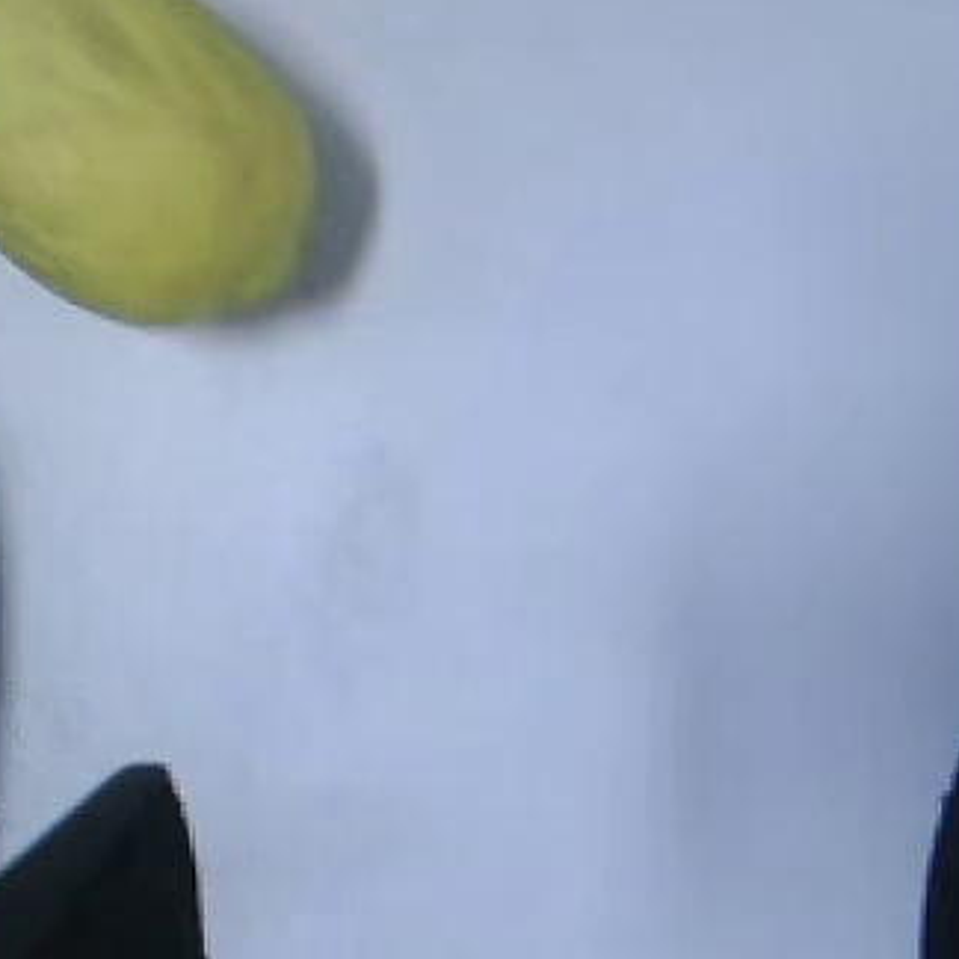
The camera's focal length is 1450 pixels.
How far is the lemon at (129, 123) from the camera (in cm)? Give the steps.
Physical span ≈ 5.4 cm
Endpoints: (15, 264), (217, 16)
Span in the image = √((217 − 15)² + (264 − 16)²) = 320 px
Distance = focal length × physical span ÷ span in the image = 1450 × 5.4 ÷ 320 = 24.5 cm
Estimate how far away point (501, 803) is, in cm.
30.6
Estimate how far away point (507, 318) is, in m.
0.294
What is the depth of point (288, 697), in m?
0.304
